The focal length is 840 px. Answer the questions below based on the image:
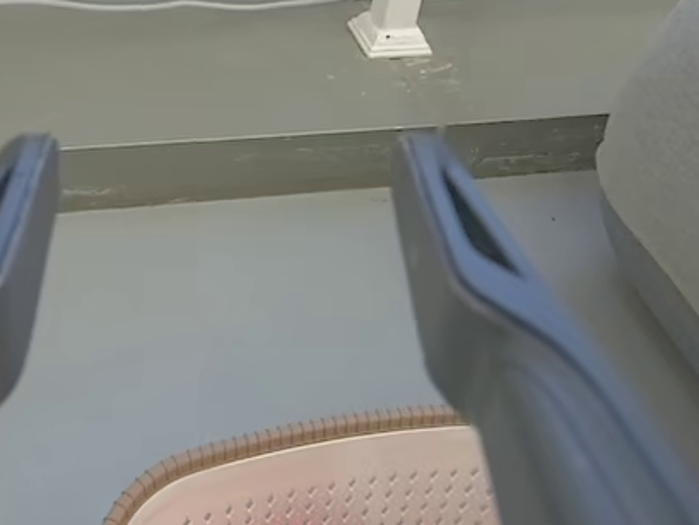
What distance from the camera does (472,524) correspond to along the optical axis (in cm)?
55.3

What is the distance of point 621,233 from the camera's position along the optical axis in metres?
0.710

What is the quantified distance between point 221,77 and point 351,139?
14.2 cm

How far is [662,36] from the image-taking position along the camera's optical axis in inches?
25.11

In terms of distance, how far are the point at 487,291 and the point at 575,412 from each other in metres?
0.014

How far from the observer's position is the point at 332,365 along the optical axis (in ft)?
2.220

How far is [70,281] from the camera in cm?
67.7

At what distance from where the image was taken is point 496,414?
0.279 ft

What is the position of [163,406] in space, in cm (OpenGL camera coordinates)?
(-13.6, -10.5, -62.2)

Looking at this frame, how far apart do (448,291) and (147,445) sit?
54.4cm

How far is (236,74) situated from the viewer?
2.631 feet

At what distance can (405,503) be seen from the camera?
0.529 metres

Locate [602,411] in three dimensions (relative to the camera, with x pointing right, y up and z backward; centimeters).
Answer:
(2.0, -1.2, -7.6)

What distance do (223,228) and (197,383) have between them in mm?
165

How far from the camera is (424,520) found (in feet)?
1.786

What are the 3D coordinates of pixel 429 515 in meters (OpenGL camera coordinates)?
(0.044, -0.147, -0.542)

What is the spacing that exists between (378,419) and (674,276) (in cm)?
27.9
